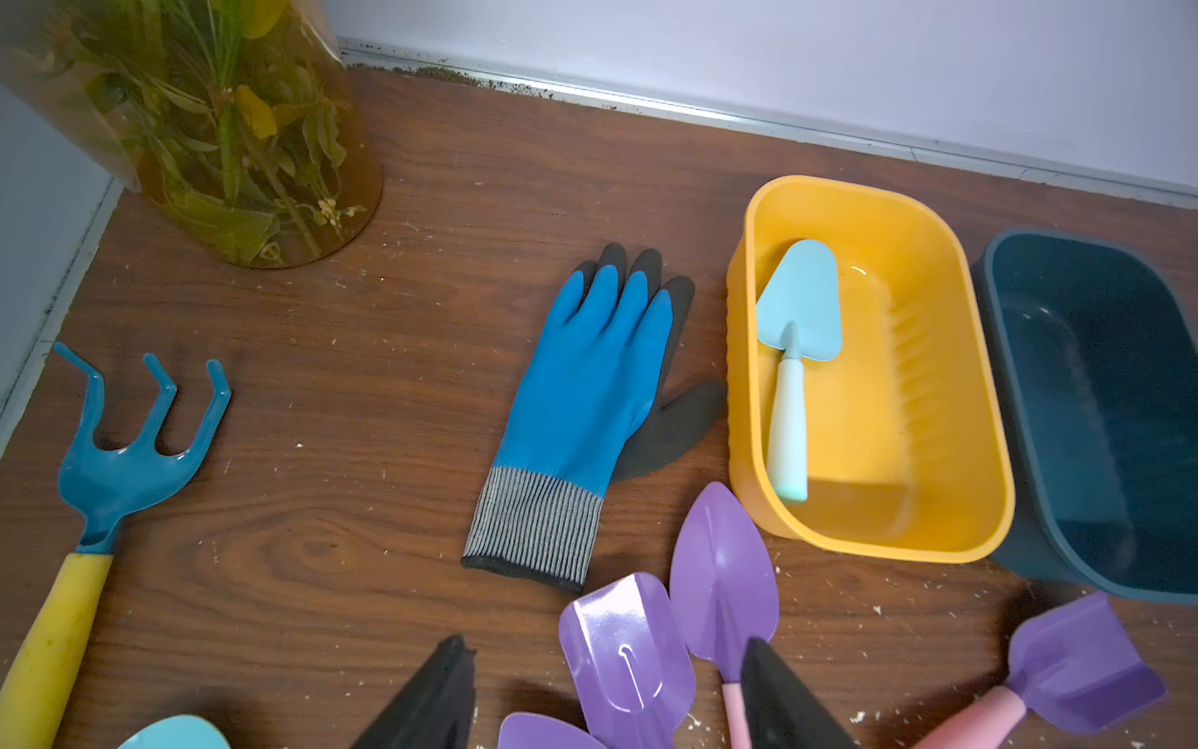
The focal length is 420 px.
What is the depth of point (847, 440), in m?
0.321
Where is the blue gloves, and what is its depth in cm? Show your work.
Pixel: (597, 376)
Edge pixels: (545, 583), (668, 281)
Size in pixels = sqrt((668 - 545)**2 + (583 - 281)**2) = 326 px
Actual size ~ 21.6 cm
Distance from the camera = focal length * actual size / size in pixels = 420 * 21.6 / 326 = 27.8 cm
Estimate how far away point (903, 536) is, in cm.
29.3
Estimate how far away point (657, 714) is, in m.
0.246
